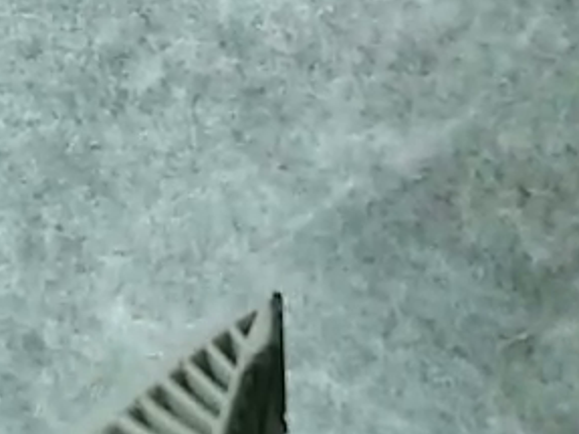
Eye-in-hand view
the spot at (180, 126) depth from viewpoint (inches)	5.9
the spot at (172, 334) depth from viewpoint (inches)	6.0
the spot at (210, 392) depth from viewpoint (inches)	4.2
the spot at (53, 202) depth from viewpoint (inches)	5.9
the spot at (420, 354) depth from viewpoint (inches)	5.9
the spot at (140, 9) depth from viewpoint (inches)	5.8
